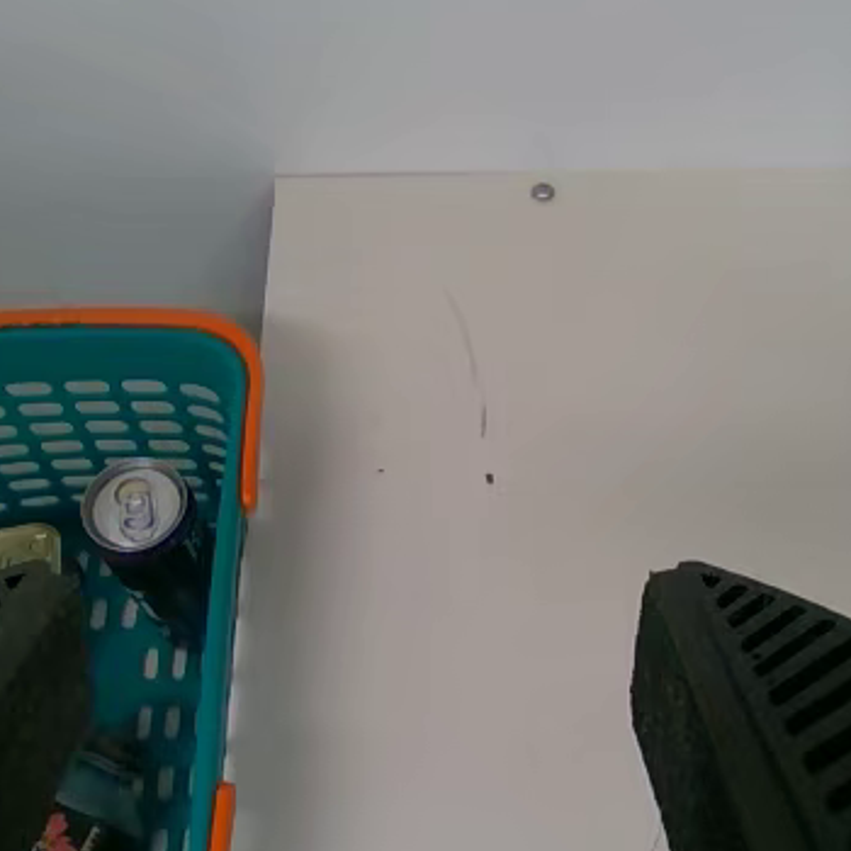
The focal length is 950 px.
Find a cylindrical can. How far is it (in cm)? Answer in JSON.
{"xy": [142, 506], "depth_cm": 48.6}
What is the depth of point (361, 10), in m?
0.51
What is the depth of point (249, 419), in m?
0.45
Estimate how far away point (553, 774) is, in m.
0.43
